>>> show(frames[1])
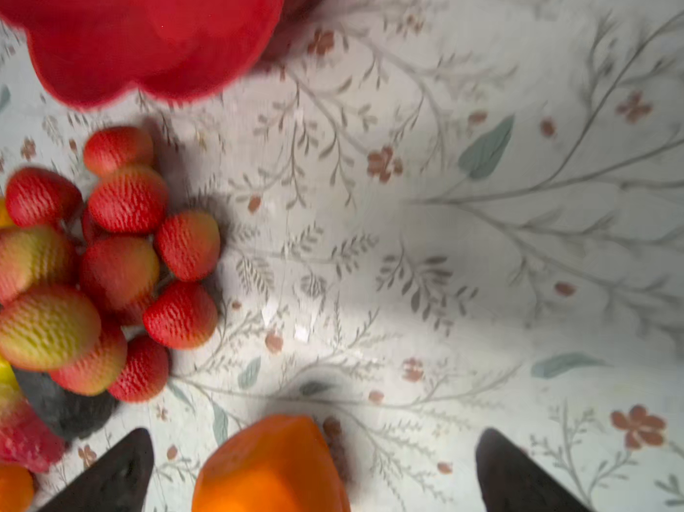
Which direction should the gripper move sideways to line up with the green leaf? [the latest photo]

right

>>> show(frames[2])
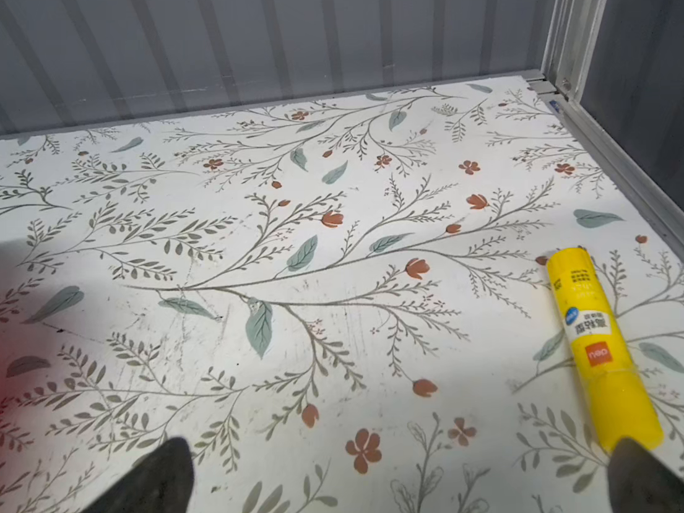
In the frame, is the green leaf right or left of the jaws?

right

